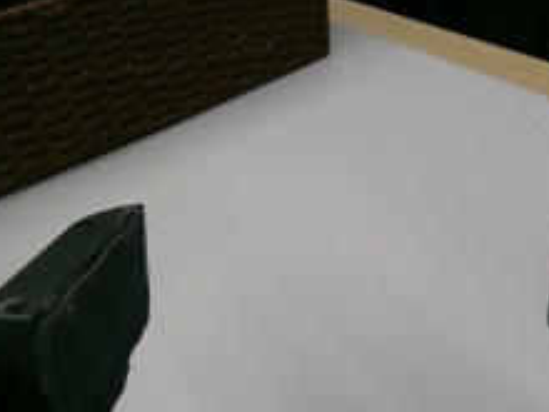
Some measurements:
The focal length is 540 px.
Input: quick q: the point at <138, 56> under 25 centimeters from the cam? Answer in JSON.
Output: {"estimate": false}
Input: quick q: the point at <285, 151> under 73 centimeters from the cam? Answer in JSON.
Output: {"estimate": true}
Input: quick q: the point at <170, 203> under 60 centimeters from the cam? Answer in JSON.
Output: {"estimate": true}
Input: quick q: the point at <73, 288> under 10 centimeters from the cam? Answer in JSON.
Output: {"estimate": true}
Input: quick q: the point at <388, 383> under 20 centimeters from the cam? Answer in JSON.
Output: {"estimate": false}
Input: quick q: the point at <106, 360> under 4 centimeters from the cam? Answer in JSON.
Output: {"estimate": false}
